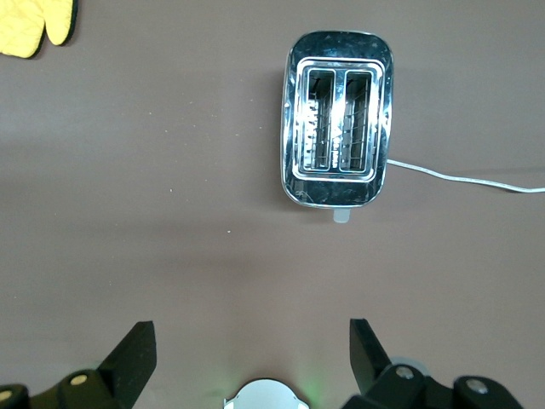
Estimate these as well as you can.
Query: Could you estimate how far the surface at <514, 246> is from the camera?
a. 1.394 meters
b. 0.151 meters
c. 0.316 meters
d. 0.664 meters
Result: d.
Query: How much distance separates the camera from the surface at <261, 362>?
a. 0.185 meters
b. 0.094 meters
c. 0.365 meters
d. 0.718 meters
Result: d.
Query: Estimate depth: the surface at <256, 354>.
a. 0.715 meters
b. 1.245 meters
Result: a.
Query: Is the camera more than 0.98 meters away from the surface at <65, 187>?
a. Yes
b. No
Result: b.
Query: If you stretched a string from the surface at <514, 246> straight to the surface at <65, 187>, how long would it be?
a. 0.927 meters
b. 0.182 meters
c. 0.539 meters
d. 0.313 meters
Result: a.
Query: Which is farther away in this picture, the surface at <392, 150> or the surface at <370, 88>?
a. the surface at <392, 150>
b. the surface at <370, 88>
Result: a.
